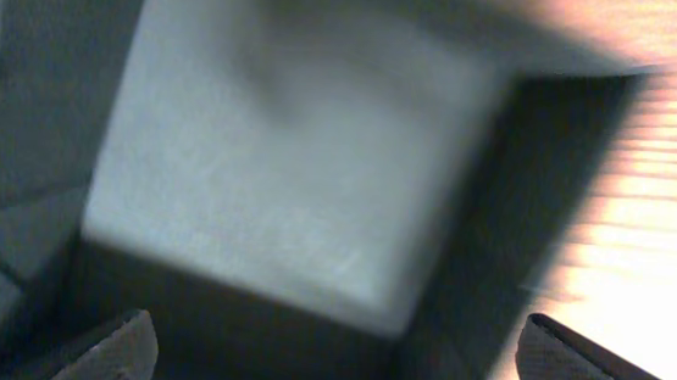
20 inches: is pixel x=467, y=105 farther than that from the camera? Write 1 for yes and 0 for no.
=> 0
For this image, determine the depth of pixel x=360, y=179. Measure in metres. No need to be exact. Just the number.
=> 0.20
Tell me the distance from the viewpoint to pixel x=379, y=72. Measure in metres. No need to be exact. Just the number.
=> 0.19
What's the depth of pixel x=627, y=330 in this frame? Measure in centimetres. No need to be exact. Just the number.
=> 24
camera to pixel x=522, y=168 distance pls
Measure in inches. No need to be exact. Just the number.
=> 7
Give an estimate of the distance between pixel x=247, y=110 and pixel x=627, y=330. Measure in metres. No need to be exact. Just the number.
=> 0.25
